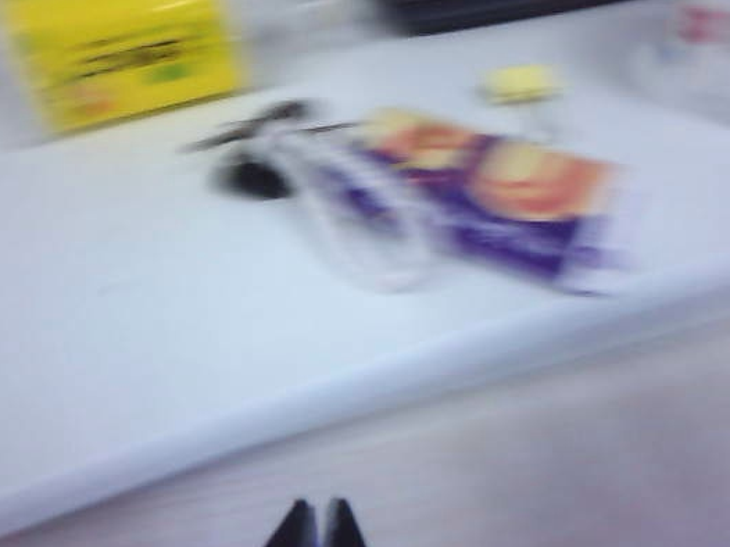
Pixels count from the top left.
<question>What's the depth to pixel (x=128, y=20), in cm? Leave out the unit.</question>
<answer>25.4</answer>
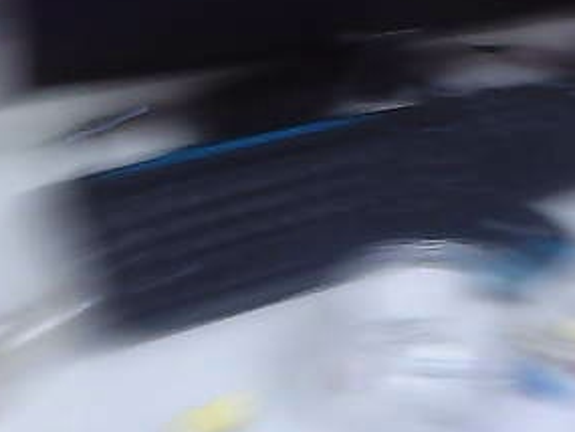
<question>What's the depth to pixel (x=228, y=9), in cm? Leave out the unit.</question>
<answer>61.4</answer>
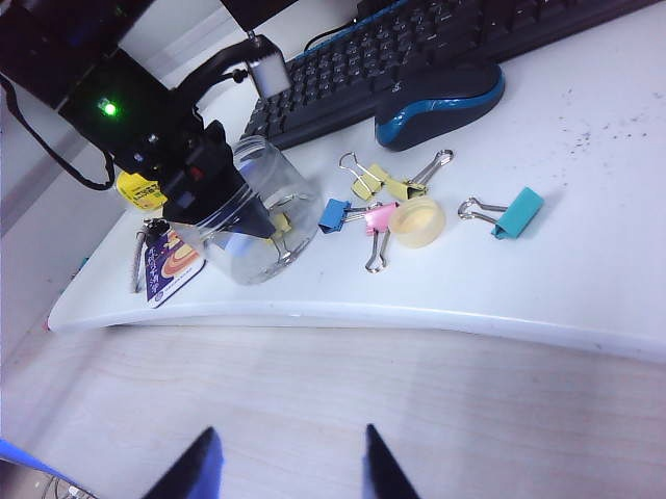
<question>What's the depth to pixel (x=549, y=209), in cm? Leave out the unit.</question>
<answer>24.0</answer>
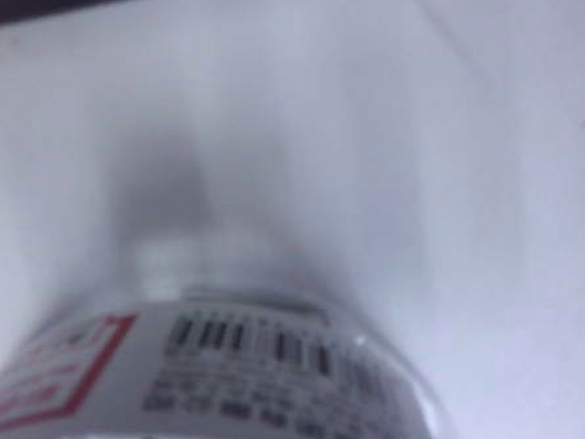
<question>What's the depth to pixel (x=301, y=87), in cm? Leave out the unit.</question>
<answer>9.6</answer>
